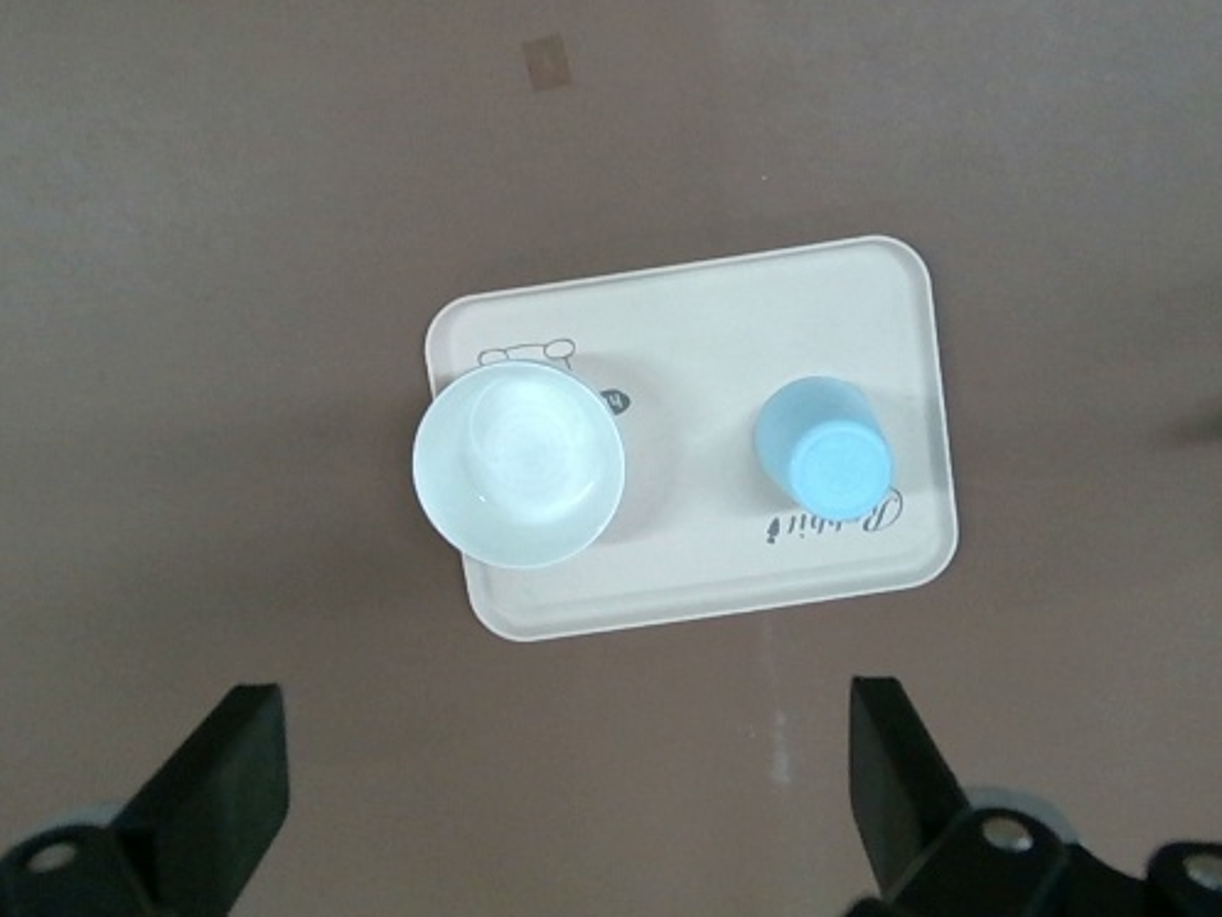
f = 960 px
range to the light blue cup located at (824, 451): 50.1cm
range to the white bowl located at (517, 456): 57.4cm
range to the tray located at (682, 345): 58.0cm
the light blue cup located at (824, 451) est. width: 6.3cm
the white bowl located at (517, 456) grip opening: 11.9cm
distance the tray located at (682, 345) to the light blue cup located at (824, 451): 11.9cm
